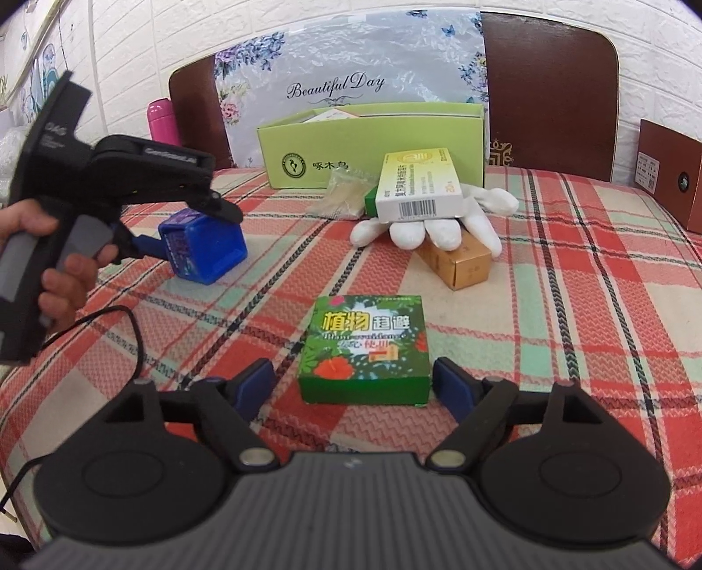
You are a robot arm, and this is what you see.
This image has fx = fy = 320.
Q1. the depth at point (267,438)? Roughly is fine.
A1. Roughly 13 cm.

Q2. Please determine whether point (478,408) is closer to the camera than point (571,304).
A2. Yes.

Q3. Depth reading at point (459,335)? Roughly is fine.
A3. Its depth is about 18 cm.

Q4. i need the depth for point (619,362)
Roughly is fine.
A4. Looks like 14 cm.

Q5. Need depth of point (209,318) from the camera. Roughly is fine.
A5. I'd say 21 cm.

